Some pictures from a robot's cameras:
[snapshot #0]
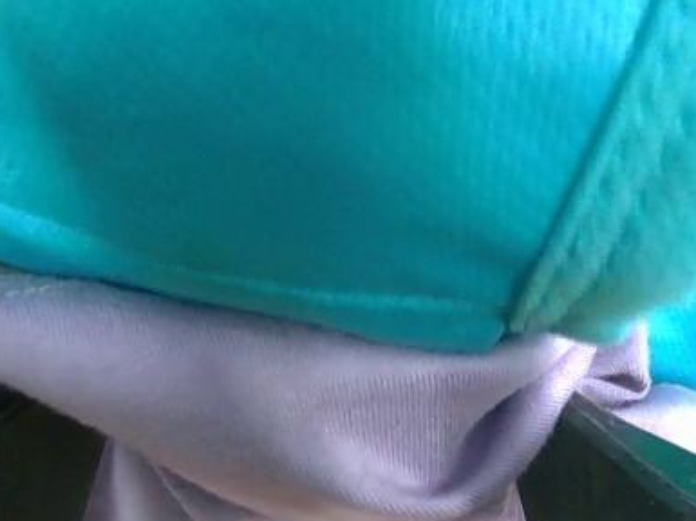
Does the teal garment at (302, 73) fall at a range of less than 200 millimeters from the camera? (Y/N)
Y

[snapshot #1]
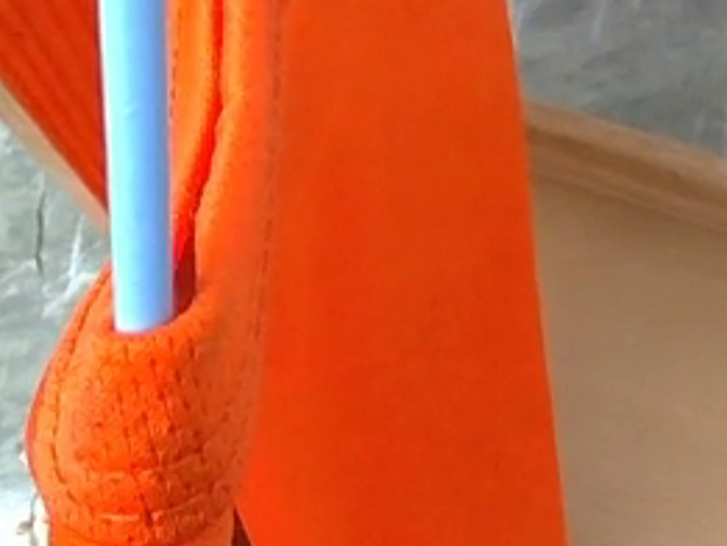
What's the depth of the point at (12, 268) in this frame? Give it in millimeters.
569 millimeters

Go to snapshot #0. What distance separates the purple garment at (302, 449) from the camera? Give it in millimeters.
93 millimeters

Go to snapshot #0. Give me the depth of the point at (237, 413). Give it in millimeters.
91 millimeters

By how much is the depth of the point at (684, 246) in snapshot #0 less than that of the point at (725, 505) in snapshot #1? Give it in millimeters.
432 millimeters

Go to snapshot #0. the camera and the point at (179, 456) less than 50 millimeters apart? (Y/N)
N

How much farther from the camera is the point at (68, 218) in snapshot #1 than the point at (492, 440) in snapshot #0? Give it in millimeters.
472 millimeters

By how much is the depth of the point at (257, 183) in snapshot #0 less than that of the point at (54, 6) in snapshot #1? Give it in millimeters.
220 millimeters

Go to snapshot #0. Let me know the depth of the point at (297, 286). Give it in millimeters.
93 millimeters

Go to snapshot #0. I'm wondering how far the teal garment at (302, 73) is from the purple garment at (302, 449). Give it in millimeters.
48 millimeters

